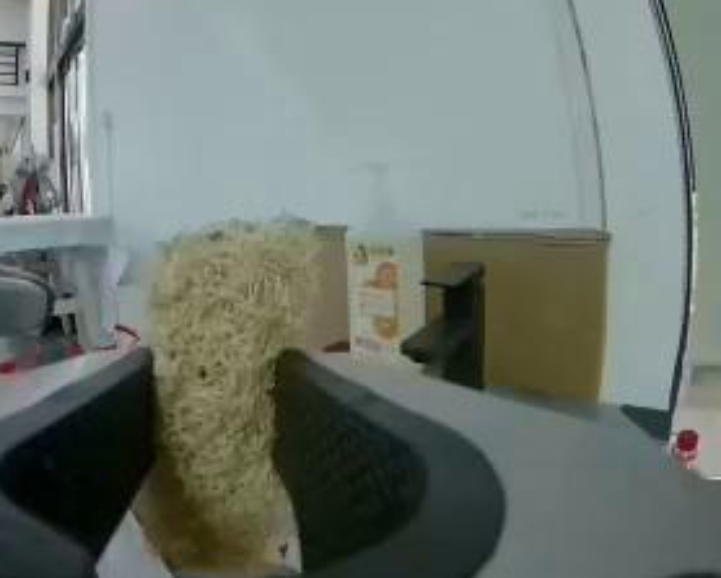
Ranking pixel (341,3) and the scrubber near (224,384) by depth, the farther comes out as pixel (341,3).
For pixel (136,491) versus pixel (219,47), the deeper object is pixel (219,47).
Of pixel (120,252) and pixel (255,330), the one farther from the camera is pixel (120,252).
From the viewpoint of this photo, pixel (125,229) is 1.53 meters away.
